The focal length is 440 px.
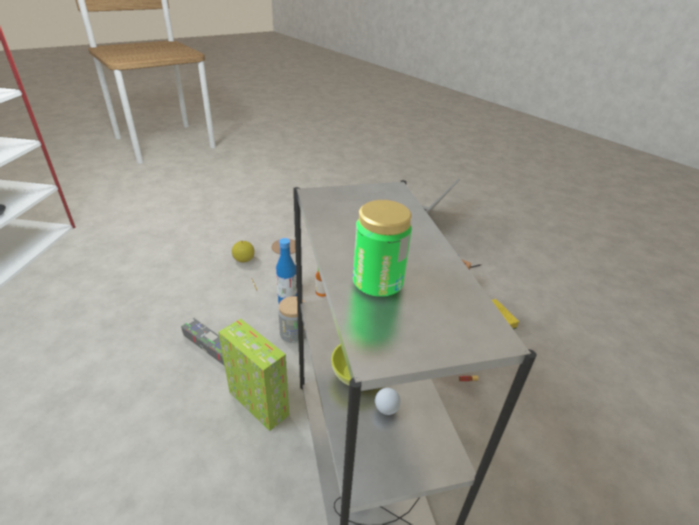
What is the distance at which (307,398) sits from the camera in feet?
3.60

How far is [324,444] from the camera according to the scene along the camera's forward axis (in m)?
1.00

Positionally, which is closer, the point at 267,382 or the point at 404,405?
the point at 404,405

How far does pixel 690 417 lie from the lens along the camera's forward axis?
1.12 m

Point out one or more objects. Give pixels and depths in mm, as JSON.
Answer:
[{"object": "ball", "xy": [388, 401], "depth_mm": 727}, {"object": "jar", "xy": [382, 247], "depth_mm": 522}, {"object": "box", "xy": [204, 339], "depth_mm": 1213}]

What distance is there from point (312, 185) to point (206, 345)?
1071 mm

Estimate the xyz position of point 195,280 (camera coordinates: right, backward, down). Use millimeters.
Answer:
(-513, -1473, 60)

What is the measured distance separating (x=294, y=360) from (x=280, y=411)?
197mm

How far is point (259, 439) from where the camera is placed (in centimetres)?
102.0

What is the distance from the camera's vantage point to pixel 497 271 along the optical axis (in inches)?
62.52

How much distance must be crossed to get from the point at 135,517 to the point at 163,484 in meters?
0.07

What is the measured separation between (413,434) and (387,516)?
27.6 centimetres

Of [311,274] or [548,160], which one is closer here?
[311,274]

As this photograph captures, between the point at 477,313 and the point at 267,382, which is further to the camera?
the point at 267,382

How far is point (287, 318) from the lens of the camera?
1207mm

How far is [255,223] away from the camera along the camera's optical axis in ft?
5.84

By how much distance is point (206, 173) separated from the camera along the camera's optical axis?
2.12 meters

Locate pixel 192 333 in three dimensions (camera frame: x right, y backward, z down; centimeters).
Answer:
(-43.5, -122.7, 19.7)
